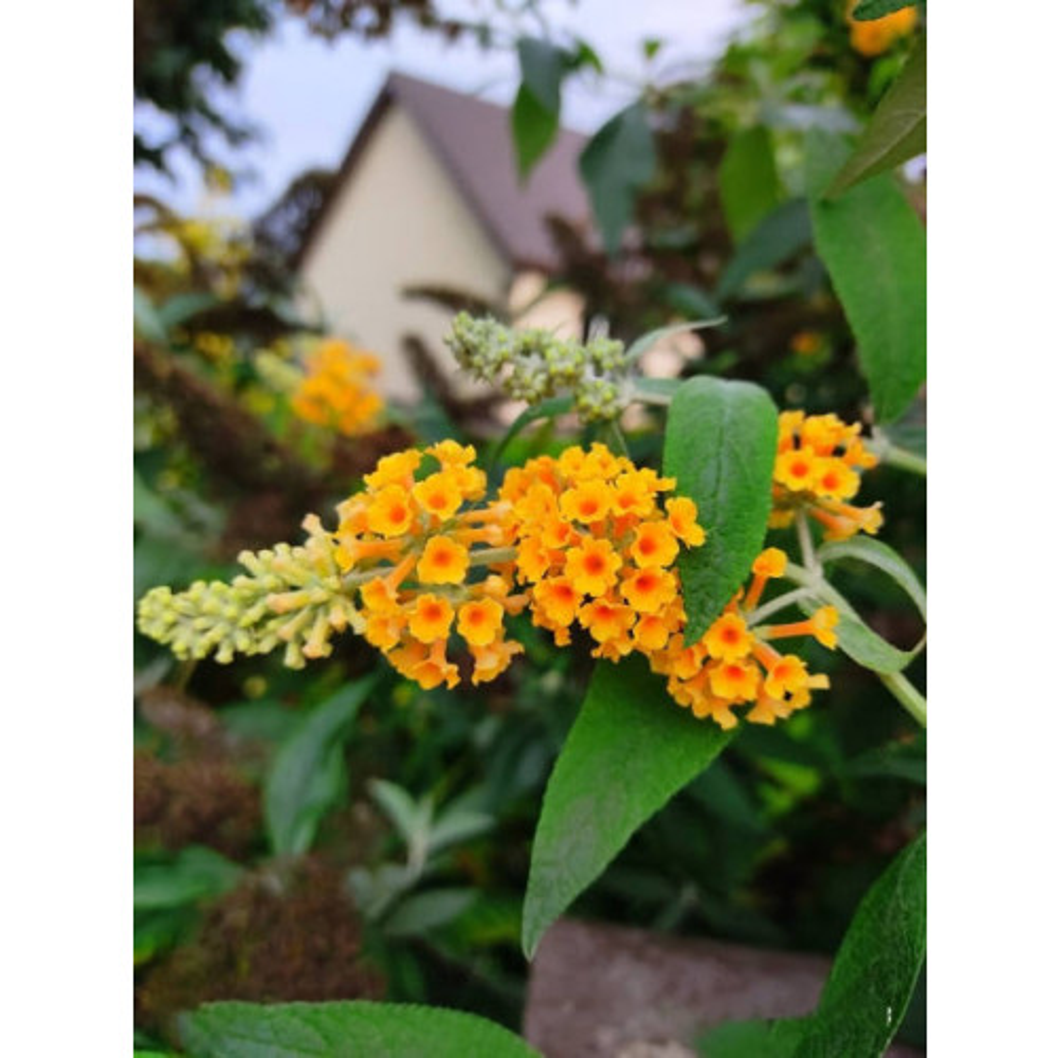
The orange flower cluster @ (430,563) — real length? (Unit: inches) around 2 in
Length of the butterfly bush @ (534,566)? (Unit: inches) around 7 in
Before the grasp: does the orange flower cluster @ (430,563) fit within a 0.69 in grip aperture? no
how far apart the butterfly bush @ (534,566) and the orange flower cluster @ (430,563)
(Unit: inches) around 1 in
